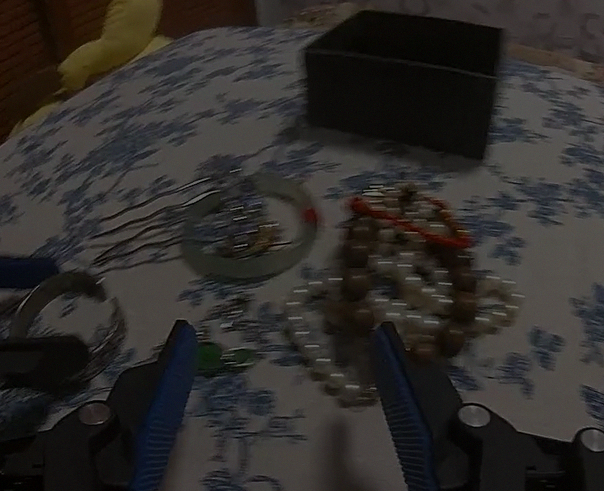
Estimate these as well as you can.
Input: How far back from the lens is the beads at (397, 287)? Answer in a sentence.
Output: The estimated depth of the beads at (397, 287) from the camera is 18 centimeters.
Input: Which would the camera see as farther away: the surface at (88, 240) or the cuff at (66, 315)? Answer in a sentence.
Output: Of the two, the surface at (88, 240) and the cuff at (66, 315), the farther is the surface at (88, 240).
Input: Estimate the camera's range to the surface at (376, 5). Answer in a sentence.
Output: The distance from the camera to the surface at (376, 5) is 195 centimeters.
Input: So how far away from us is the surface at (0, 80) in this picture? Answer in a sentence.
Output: The camera is separated from the surface at (0, 80) by 68 centimeters.
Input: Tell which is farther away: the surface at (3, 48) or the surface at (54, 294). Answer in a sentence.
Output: Ranking the surface at (3, 48) and the surface at (54, 294) by depth, the farther comes out as the surface at (3, 48).
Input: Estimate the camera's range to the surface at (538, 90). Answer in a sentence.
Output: The depth of the surface at (538, 90) is 33 centimeters.
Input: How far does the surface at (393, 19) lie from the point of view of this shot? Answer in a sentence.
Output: The z-distance from the camera to the surface at (393, 19) is 32 centimeters.
